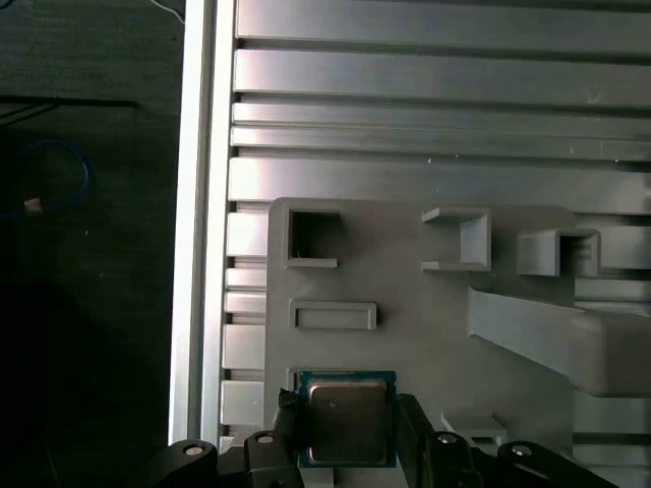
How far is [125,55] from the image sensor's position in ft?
3.76

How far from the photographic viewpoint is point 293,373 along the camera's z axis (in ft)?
0.88

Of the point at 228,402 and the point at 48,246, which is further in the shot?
the point at 48,246

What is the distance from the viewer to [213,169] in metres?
0.29

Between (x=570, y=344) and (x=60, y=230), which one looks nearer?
(x=570, y=344)

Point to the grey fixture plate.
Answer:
[407,306]

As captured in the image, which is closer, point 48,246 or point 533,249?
point 533,249

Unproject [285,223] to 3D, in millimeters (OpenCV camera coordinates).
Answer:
(-24, -15, 241)

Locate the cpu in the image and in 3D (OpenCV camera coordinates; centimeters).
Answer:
(346, 419), at (0.7, 6.2, 14.6)

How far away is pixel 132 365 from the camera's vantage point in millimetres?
1124

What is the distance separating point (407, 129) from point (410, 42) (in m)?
0.07

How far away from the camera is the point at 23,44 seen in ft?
3.76

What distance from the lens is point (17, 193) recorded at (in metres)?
1.13

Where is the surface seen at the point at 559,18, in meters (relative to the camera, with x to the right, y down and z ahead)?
(0.173, -0.170, 0.294)

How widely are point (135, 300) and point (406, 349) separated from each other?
1.04 metres

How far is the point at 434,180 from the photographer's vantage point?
11.41 inches

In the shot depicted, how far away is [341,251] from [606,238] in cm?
19.5

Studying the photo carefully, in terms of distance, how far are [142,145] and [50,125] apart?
0.27 meters

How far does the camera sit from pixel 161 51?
3.764 feet
